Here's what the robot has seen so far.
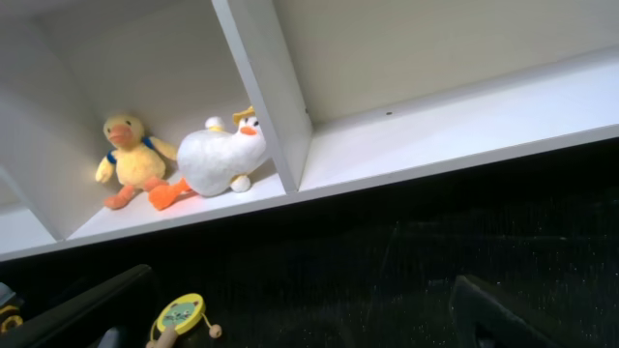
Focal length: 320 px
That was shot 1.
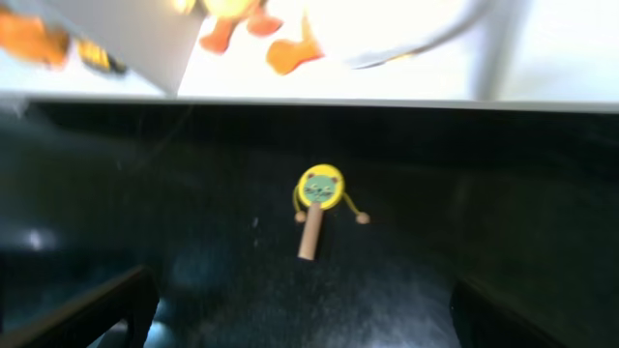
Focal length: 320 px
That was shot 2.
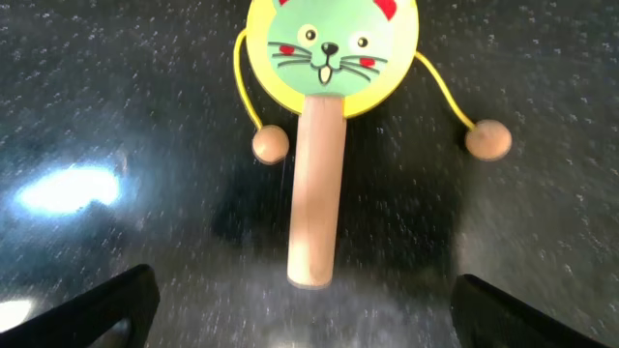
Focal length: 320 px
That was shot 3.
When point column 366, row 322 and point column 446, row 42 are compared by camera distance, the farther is point column 366, row 322.
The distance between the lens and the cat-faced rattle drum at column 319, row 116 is 4.2 inches.
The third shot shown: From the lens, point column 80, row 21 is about 4.6 inches away.
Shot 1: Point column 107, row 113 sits 19.9 inches from the camera.
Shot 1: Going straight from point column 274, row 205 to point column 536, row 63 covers 16.4 inches.
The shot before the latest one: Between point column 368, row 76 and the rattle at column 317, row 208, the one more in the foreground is point column 368, row 76.
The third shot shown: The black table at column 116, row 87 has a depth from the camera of 4.8 inches.
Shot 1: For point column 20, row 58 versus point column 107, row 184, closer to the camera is point column 20, row 58.
